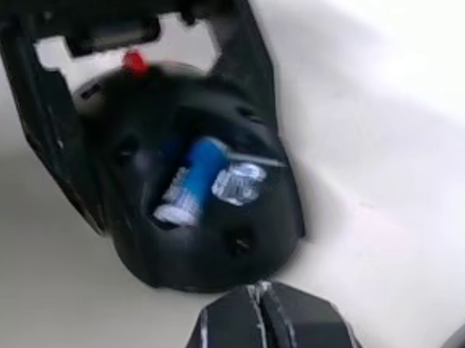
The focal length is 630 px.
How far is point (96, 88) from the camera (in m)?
0.22
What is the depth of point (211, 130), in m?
0.19
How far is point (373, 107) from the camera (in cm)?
23.7
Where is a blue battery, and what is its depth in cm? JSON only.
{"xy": [185, 198], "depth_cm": 18.2}
